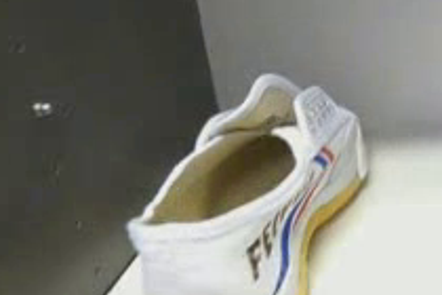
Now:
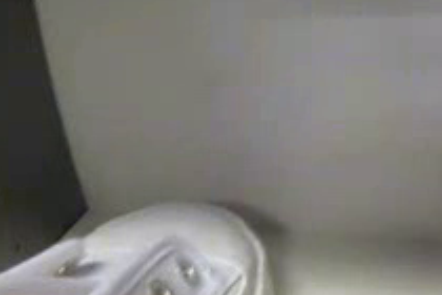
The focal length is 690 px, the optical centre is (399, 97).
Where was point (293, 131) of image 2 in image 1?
[361, 62]
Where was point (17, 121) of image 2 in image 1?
[198, 73]
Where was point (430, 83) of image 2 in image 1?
[432, 24]
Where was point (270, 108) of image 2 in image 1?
[347, 50]
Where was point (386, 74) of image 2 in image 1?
[408, 23]
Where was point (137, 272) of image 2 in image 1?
[313, 102]
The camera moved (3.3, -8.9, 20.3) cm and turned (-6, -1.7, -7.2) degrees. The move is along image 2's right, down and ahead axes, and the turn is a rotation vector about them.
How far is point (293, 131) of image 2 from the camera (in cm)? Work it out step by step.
Same point in image 1: (361, 62)
Lens distortion: too large to triangulate
Estimated depth ≈ 24.6 cm
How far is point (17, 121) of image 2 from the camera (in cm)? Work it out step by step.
Same point in image 1: (198, 73)
Lens distortion: too large to triangulate
Estimated depth ≈ 23.6 cm
